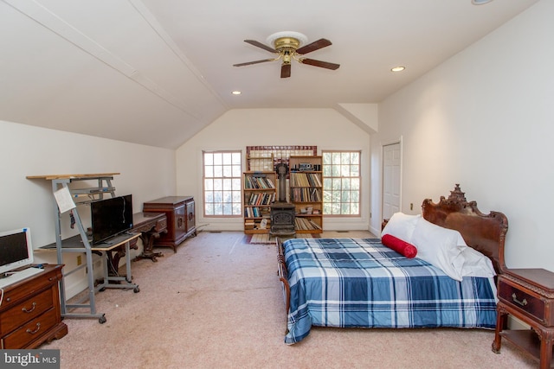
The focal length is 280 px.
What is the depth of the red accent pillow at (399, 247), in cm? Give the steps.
Edge pixels: (381, 237), (416, 254)
Physical size ~ 42.2 cm
Size in the image = sqrt((416 - 381)**2 + (254 - 237)**2) = 39 px
Depth = focal length * physical size / size in the image = 280 * 42.2 / 39 = 303.0 cm
